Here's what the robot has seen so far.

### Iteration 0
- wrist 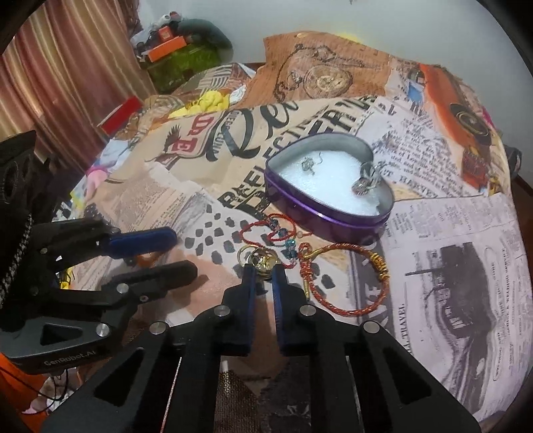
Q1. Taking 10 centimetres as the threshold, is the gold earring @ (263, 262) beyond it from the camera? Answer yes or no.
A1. Yes


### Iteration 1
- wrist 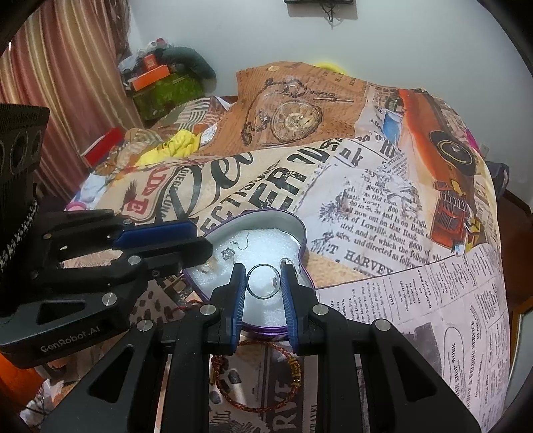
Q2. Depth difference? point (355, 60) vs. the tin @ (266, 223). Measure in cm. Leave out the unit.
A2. 67.4


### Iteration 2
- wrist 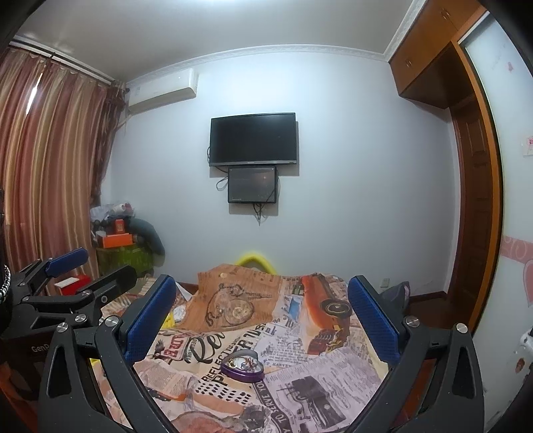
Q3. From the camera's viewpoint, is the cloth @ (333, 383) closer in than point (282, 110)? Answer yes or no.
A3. Yes

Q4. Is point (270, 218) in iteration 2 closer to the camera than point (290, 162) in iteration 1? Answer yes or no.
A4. No

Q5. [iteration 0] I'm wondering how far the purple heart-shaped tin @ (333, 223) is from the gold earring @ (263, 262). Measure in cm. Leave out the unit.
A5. 5.4

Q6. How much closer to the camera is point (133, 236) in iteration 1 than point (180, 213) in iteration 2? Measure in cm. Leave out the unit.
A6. 169.9

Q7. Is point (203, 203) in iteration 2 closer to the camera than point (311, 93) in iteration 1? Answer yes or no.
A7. No

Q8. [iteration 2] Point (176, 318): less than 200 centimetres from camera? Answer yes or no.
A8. Yes

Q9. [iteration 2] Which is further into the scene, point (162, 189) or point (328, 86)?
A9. point (162, 189)

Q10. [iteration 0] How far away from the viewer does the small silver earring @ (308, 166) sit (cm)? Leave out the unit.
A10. 16.7

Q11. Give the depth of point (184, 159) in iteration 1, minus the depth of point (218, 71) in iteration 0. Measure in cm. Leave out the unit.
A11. -44.8

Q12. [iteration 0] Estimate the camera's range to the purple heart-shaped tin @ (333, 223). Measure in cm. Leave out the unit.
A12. 13.0

